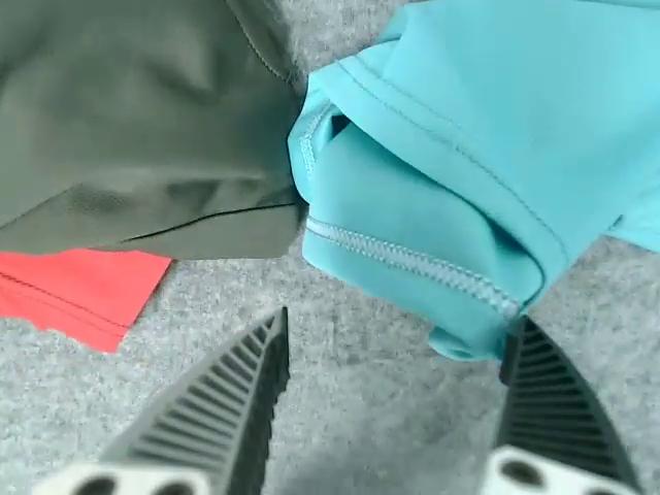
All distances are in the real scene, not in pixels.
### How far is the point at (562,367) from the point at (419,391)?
0.158 m

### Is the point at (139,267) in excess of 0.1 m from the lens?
Yes

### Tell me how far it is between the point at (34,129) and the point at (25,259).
0.068 m

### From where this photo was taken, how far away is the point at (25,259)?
0.198 m

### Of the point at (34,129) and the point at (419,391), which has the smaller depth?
The point at (34,129)

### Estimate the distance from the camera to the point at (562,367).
0.099 m

